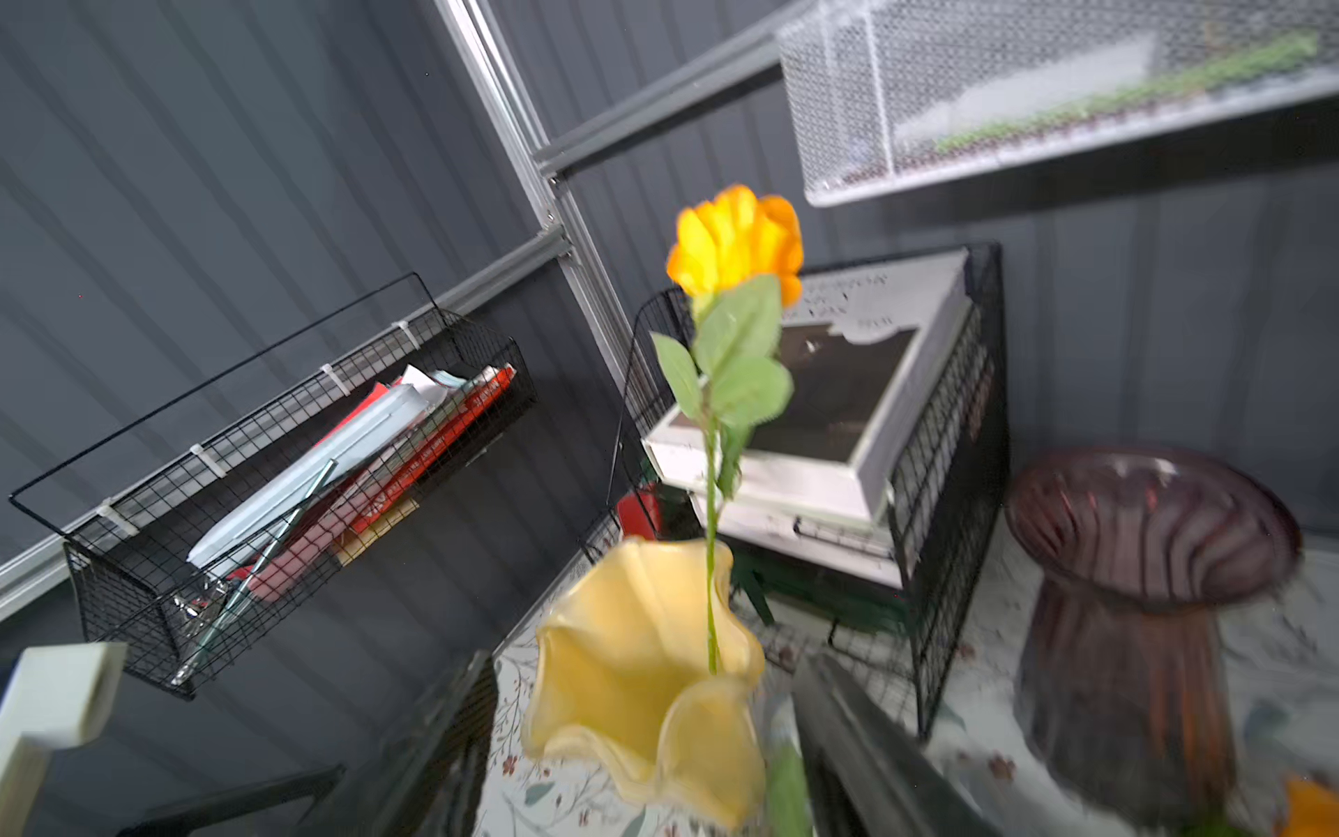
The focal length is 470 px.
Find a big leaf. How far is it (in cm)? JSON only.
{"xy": [741, 326], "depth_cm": 23.4}
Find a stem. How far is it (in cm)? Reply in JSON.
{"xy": [713, 428], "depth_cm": 23.8}
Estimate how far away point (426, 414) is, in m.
0.428
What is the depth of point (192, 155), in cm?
43.3
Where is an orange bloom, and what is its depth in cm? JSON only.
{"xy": [741, 242], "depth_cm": 24.0}
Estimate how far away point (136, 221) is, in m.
0.411
